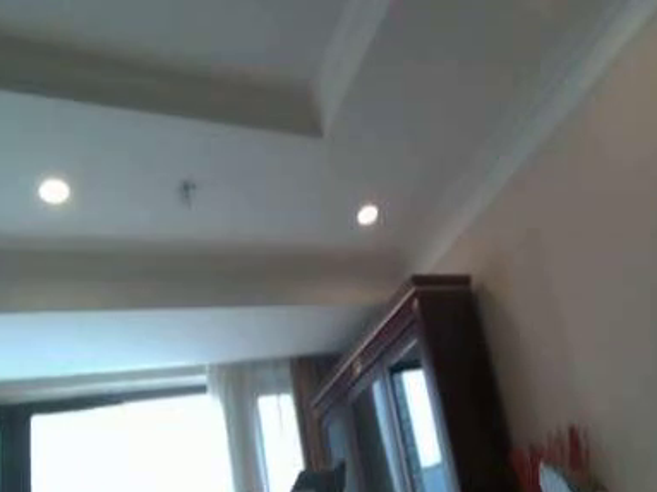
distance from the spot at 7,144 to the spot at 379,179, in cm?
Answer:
170 centimeters.
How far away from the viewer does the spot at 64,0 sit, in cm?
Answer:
214 centimeters.
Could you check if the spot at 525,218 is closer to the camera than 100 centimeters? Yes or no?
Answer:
No.
